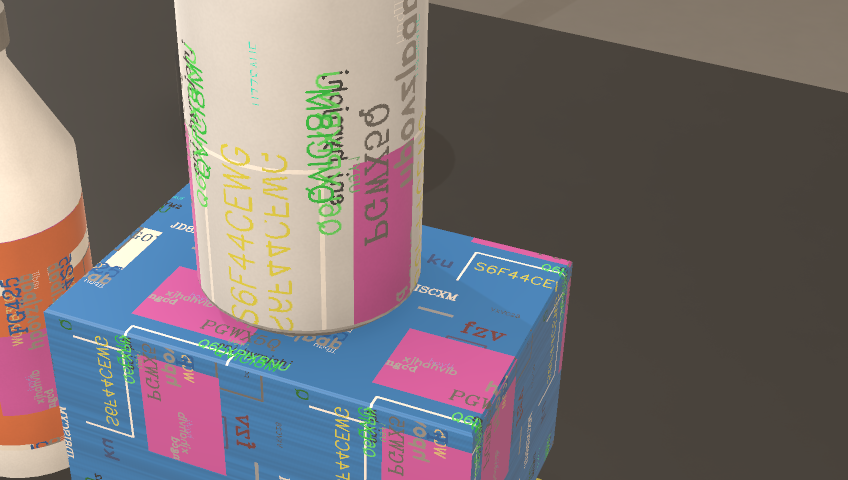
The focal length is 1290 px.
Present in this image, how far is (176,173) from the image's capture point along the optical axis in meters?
0.739

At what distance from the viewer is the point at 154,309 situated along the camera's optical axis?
0.371 meters

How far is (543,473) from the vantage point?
1.774ft

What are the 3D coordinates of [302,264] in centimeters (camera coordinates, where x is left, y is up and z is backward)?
(3.2, -0.7, -34.4)

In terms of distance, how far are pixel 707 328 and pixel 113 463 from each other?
0.331m

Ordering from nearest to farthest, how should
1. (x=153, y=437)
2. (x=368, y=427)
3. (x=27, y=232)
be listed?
(x=368, y=427), (x=153, y=437), (x=27, y=232)

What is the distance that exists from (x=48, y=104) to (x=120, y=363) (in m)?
0.477

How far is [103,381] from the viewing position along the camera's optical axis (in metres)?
0.376

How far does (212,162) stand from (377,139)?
0.144 feet

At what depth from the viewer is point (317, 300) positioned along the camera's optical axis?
0.351 meters

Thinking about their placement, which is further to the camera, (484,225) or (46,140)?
(484,225)

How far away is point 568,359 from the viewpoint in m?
0.605

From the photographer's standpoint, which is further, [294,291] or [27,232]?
[27,232]

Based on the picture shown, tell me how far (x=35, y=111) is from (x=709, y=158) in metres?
0.432

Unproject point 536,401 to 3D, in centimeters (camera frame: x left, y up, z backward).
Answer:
(-3.4, -4.9, -39.6)

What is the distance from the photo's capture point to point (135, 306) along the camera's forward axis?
0.372 metres

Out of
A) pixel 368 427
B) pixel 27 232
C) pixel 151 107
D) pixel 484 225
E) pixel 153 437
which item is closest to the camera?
pixel 368 427

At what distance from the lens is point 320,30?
308 mm

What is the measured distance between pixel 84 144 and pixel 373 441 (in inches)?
18.62

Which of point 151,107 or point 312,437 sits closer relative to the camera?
point 312,437

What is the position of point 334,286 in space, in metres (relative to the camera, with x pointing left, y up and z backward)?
(0.024, -0.013, -0.350)

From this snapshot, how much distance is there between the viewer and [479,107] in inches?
32.20

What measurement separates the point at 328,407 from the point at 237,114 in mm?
82
